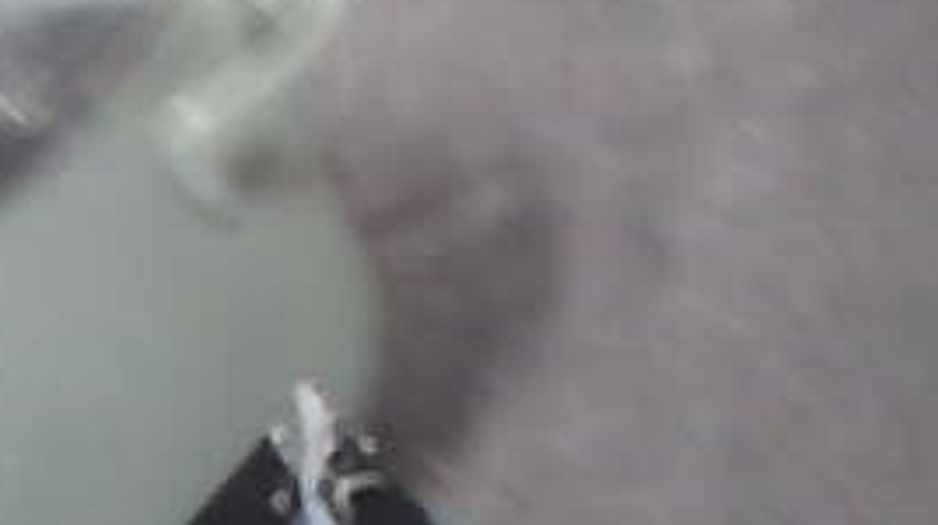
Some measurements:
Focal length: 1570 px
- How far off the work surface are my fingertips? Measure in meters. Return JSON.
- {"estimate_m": 0.17}
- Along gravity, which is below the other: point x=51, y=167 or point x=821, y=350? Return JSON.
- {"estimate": "point x=821, y=350"}
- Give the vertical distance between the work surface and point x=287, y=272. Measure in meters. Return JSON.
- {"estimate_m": 0.07}
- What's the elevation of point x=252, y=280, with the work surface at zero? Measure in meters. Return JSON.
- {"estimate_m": 0.08}
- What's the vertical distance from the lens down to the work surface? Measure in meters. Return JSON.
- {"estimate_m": 0.24}
